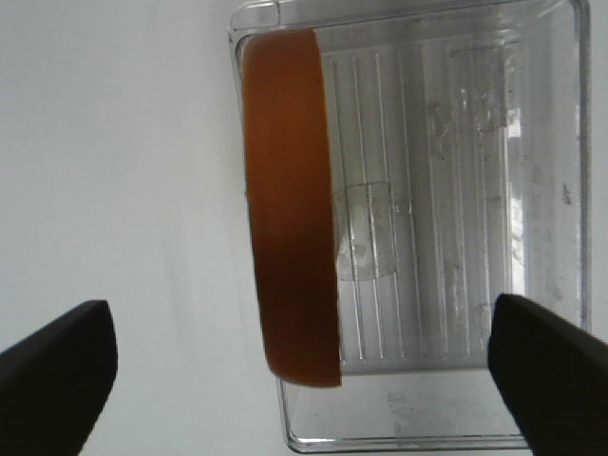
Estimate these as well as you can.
1. Robot, how far are your fingertips from the brown crust seen at (288, 171) (cm)?
5 centimetres.
